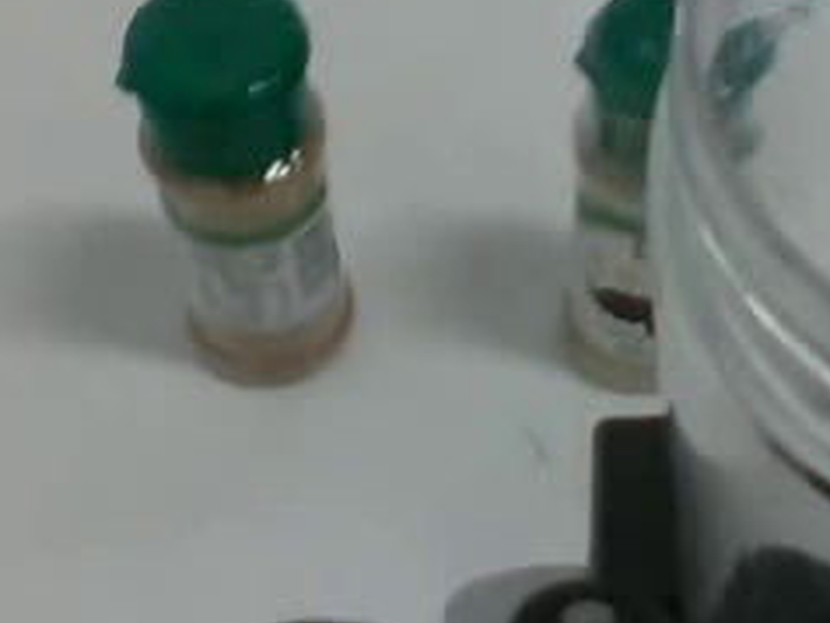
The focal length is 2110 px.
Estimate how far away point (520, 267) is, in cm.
50.8
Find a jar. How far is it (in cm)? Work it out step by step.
Location: (215, 50)
Opposite edges: (164, 201), (322, 157)
Size in the image = √((322 − 164)² + (201 − 157)²) = 164 px
Actual size ≈ 3.3 cm
Distance = focal length × actual size ÷ size in the image = 2110 × 3.3 ÷ 164 = 42.5 cm
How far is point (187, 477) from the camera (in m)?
0.474
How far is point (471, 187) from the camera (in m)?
0.520
